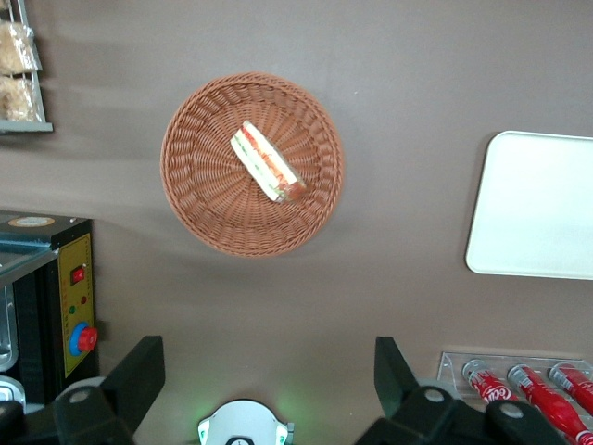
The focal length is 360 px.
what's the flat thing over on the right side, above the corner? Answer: a white rectangular tray
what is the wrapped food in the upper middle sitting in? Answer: a round wicker basket
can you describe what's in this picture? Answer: a robot gripper is over a grey surface with a wrapped sandwich in a round wicker basket, a white tray, some red bottles, a black and yellow machine and a few packaged items on a rack.
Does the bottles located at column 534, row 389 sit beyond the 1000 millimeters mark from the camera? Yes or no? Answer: No
